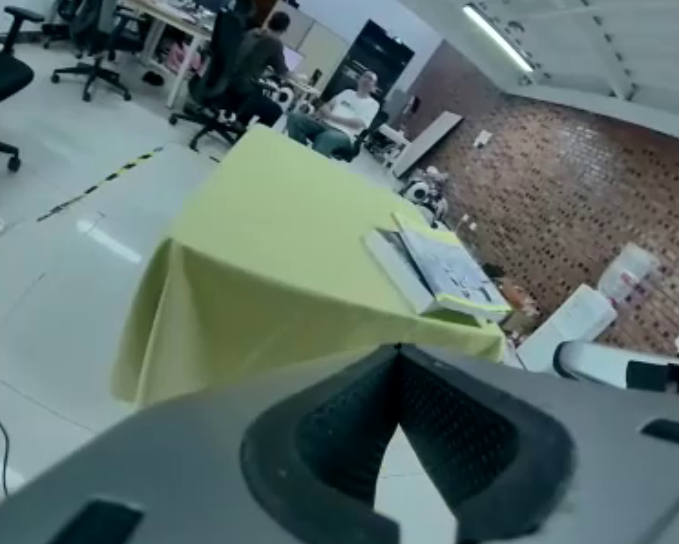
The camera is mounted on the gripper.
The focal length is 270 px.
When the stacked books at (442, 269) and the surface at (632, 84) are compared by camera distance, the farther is the surface at (632, 84).
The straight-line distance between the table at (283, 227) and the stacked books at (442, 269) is 1.0 ft.
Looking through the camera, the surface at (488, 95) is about 12.6 ft away.
